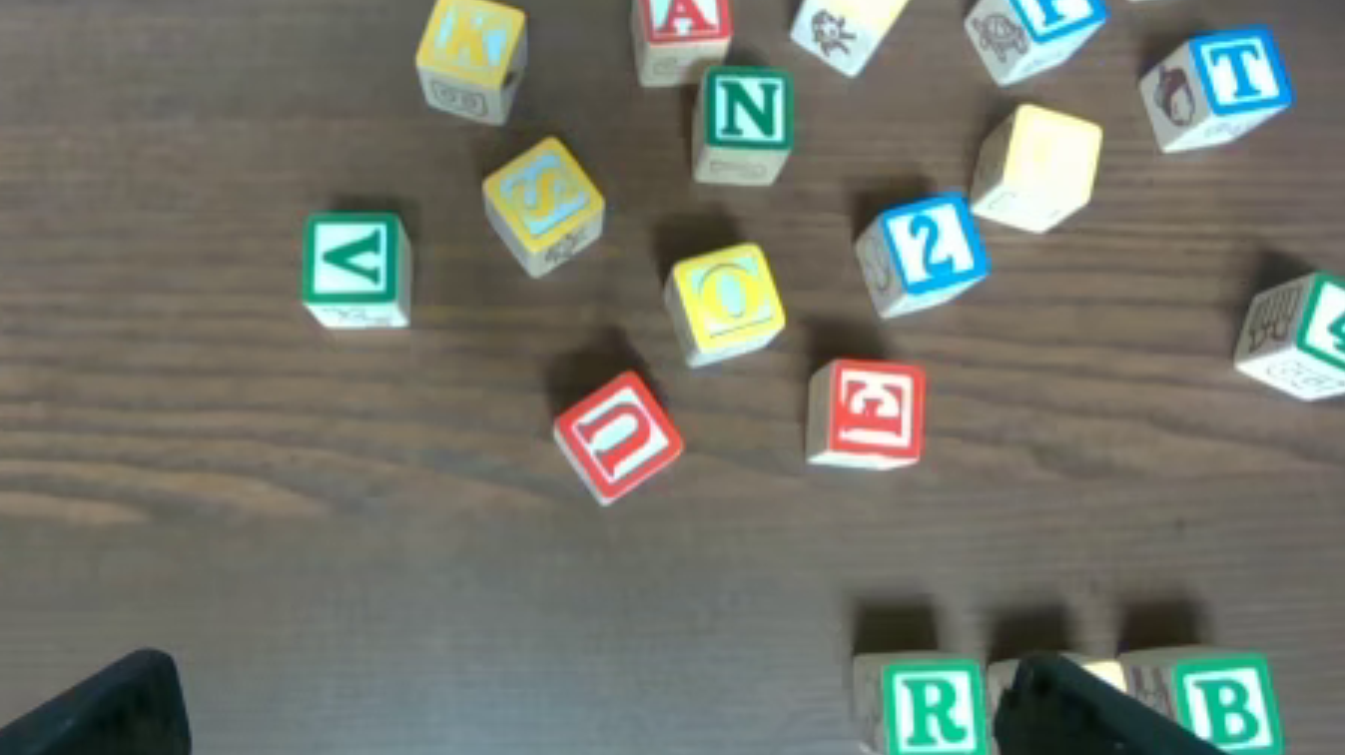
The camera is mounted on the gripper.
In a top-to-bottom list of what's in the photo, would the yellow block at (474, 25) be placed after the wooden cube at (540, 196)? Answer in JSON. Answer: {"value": "no"}
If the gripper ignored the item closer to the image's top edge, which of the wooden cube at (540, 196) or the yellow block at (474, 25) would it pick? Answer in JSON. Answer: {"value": "the wooden cube"}
